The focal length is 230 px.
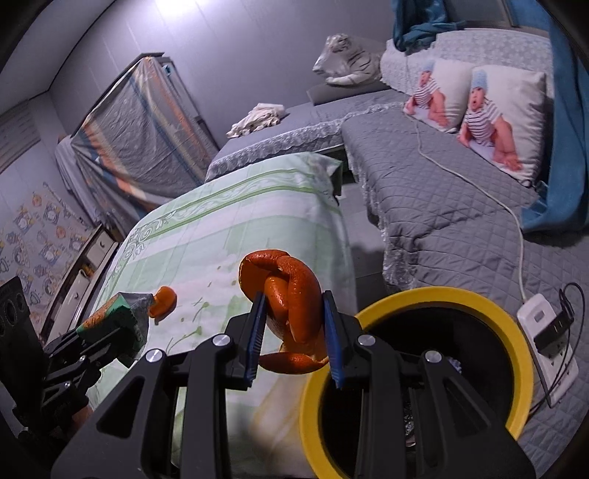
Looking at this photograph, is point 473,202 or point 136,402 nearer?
point 136,402

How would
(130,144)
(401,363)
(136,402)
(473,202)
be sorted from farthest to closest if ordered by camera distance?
(130,144) > (473,202) > (401,363) > (136,402)

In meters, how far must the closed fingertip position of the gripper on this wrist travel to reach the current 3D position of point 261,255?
0.035

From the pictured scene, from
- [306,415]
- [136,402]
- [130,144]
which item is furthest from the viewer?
[130,144]

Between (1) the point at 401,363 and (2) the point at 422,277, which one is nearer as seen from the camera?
(1) the point at 401,363

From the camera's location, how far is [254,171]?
61.5 cm

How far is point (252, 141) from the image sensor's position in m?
1.435

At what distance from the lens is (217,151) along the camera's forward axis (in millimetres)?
2017

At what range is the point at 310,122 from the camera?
130.9 centimetres

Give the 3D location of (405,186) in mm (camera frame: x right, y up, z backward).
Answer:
(302, 146, -553)

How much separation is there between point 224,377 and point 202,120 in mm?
2538

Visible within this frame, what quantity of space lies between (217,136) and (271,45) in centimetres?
112.9

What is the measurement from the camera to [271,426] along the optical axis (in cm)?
17.9

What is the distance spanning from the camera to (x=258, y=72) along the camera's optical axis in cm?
172.0

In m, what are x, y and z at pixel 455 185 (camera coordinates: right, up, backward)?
(0.435, 0.145, -0.487)

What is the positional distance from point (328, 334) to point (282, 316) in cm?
2.6

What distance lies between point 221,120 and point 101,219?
2.120 meters

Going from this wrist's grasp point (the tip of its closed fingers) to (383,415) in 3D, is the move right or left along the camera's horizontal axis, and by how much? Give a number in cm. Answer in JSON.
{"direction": "right", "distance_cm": 2.3}

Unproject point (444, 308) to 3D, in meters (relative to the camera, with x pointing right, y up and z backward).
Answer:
(0.185, -0.085, -0.225)

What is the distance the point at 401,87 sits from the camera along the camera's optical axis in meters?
1.289

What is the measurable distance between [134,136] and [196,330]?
2211 mm

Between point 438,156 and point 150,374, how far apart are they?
0.820 meters

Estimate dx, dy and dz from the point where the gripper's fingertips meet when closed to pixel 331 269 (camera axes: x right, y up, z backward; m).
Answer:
(0.061, -0.012, -0.243)

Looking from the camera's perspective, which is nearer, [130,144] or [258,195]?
[258,195]

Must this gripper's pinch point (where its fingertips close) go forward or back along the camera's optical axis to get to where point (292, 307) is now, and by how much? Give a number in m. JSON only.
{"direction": "back", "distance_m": 0.023}

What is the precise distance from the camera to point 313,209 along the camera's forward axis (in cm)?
45.6

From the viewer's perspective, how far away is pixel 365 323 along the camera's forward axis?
0.241m
